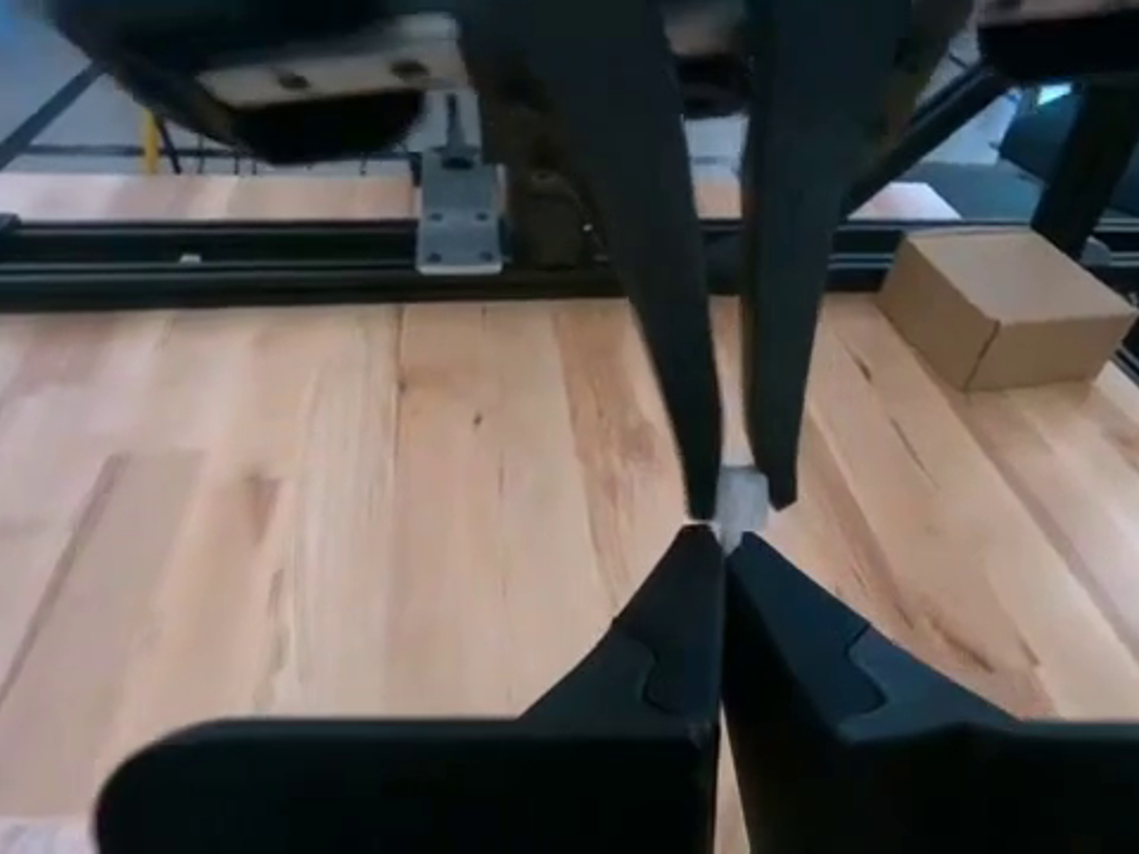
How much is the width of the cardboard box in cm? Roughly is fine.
approx. 14 cm
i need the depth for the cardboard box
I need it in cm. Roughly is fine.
approx. 45 cm
